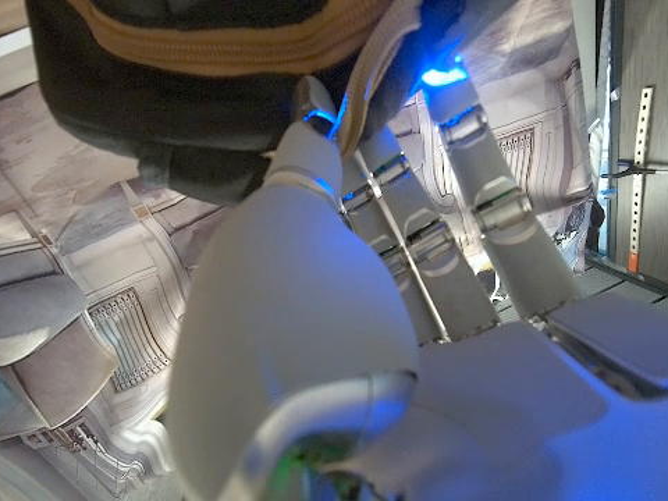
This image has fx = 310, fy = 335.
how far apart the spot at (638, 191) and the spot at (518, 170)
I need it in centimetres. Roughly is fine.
It comes to 140 cm.
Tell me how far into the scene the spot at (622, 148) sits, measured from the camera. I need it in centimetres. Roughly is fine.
About 156 cm from the camera.
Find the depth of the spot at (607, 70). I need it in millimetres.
Somewhere near 1515 mm.
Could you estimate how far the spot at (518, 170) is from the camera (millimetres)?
I'd say 719 mm.
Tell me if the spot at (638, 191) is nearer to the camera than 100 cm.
nope
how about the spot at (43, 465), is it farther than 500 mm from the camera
yep
